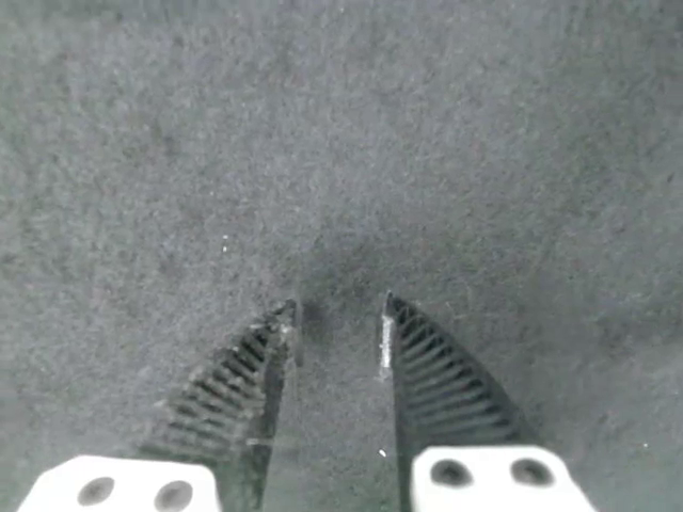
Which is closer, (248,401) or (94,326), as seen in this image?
(248,401)

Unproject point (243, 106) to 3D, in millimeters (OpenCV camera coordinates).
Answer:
(-21, -33, 112)

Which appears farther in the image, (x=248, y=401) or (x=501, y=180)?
(x=501, y=180)

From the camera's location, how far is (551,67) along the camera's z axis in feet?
0.388

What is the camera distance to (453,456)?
0.257 ft

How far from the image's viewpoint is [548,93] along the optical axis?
12.0cm

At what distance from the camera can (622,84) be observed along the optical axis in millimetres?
122

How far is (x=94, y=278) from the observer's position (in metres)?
0.121

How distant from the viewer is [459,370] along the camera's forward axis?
10.1 cm

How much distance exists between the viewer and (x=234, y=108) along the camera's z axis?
0.112 m

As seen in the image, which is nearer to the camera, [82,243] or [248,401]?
[248,401]

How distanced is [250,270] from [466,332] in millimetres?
62

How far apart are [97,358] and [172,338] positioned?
0.020 metres

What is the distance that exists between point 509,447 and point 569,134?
81mm

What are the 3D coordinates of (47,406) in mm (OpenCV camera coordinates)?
(-78, 43, 131)

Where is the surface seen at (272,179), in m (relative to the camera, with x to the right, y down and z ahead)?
(-0.015, -0.017, 0.119)

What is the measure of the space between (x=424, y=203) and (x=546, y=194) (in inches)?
1.27

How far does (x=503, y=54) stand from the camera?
0.116m

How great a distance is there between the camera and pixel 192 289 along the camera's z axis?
125 mm

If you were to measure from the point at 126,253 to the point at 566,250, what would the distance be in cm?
11.4

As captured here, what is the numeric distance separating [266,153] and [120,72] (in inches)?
1.41
